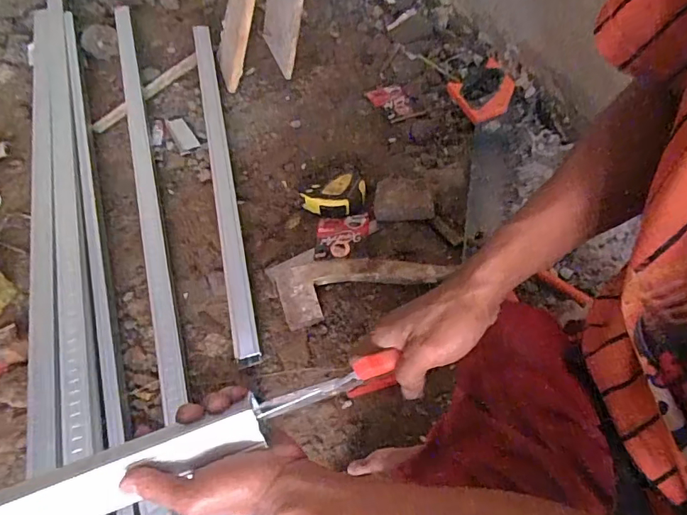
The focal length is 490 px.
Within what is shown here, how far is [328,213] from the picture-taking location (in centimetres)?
86.0

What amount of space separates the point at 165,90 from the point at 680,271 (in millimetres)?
1079

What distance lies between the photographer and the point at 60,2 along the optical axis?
3.904ft

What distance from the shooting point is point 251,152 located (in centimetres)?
96.5

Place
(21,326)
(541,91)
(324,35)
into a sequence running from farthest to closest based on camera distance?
1. (324,35)
2. (541,91)
3. (21,326)

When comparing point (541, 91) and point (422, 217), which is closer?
point (422, 217)

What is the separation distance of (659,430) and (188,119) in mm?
969

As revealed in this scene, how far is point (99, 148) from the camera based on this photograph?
3.278 ft

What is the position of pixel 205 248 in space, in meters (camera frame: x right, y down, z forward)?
(-0.239, -0.015, 0.849)

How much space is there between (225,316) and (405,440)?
336mm

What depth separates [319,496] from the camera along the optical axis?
0.318m

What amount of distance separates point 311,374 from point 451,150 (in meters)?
0.517

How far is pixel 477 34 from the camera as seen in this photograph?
1077mm

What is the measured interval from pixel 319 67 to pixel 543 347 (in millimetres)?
919

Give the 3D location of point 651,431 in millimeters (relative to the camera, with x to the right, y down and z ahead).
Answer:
(207, 117, 317)

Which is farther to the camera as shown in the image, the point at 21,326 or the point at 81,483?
the point at 21,326

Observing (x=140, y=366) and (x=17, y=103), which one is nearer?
(x=140, y=366)

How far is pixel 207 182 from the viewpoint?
936mm

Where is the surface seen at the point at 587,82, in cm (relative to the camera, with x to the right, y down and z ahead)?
(41.8, -29.9, 83.9)

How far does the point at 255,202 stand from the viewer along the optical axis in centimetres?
90.0

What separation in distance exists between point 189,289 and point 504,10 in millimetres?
875

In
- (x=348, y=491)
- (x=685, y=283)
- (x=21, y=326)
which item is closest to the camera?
(x=685, y=283)

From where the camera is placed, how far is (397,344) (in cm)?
36.5
